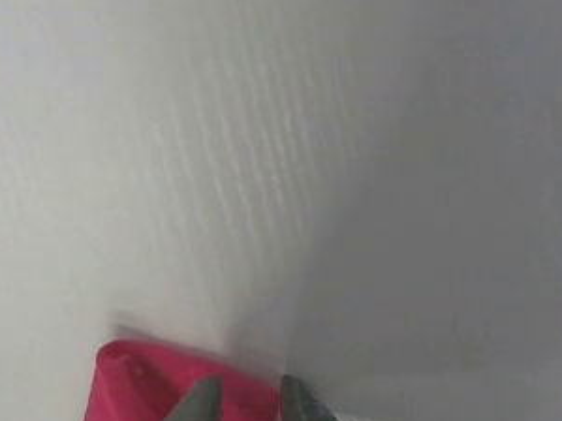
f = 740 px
Say the depth of the surface at 187,183.
~14.2 centimeters
Tell me the distance between the camera and the magenta cloth at 123,410.
~15.7 centimeters
Give me the direct distance from the magenta cloth at 123,410 to the surface at 517,145.
~9.9 centimeters
